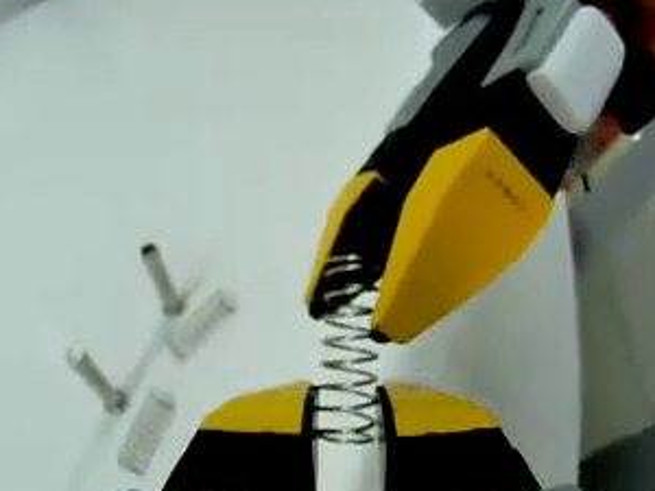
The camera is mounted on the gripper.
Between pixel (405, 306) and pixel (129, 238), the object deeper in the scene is pixel (129, 238).
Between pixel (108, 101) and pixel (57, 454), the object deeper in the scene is pixel (108, 101).
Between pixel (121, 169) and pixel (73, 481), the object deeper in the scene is pixel (121, 169).
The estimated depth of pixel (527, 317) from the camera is 11 in.
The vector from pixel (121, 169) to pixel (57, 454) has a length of 11 in.
